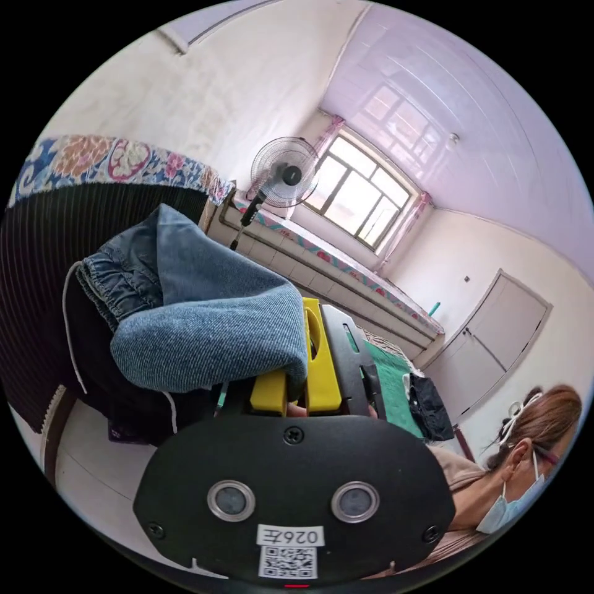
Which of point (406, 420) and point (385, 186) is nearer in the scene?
point (406, 420)

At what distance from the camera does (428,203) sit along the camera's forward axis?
11.127 feet

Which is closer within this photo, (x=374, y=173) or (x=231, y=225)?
(x=231, y=225)

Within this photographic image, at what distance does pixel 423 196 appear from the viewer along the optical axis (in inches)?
130.67

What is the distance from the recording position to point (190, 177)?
2.180ft

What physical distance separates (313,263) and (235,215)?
0.975m

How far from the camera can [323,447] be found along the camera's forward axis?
0.141 feet

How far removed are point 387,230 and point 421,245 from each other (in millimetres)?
1026

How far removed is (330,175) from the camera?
11.163 feet

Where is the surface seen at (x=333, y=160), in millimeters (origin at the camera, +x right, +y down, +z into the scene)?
(816, -3315, 3213)

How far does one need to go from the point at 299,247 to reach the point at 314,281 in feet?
1.393

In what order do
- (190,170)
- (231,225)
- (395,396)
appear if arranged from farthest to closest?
(231,225) → (395,396) → (190,170)

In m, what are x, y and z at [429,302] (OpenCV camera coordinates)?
(2.844, 0.001, 3.131)

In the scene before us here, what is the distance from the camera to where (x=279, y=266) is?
1836 mm

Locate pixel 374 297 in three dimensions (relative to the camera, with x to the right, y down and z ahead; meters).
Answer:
(0.990, -0.073, 2.146)

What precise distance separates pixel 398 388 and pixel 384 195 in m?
4.516

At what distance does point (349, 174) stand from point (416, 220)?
212.7cm

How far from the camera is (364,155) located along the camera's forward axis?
10.281 ft

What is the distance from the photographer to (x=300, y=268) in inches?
73.45

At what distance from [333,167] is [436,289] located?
3.599 metres

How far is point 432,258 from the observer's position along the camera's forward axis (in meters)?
3.334

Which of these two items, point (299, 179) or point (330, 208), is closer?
point (299, 179)

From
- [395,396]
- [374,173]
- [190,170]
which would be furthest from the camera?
[374,173]
